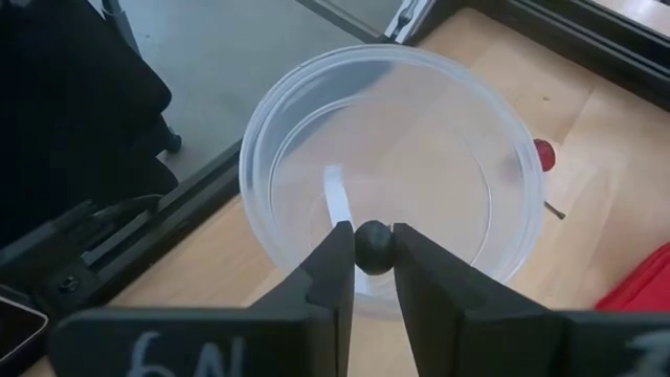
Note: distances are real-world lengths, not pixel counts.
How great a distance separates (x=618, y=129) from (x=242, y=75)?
1.153 metres

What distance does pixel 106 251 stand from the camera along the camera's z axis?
0.173 meters

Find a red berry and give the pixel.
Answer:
[544, 154]

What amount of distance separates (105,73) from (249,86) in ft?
2.304

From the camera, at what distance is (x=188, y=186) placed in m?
0.202

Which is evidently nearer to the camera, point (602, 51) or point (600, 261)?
point (600, 261)

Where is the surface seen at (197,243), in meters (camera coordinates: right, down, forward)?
(-0.078, 0.030, 0.193)

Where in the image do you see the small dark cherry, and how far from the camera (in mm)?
(374,243), 100 mm

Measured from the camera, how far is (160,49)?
48.65 inches

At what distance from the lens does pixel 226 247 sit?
0.635ft

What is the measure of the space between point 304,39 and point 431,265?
1426 mm

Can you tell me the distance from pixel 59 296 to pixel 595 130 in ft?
1.222

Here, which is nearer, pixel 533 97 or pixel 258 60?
pixel 533 97

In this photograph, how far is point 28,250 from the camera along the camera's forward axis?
0.437 feet

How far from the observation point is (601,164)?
0.854ft

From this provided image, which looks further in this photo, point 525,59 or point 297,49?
point 297,49

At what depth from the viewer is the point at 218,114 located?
44.10 inches

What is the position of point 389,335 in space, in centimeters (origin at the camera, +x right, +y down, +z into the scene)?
(2.9, 7.7, 17.9)

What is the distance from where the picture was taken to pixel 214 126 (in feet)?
3.588
